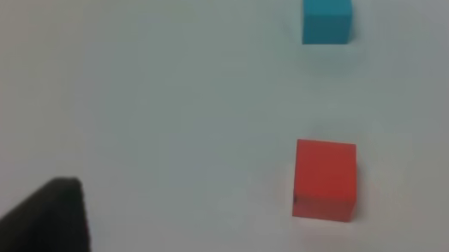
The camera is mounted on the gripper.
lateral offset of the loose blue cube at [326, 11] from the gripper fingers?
Right 7.0 cm
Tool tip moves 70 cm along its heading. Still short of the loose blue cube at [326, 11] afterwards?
No
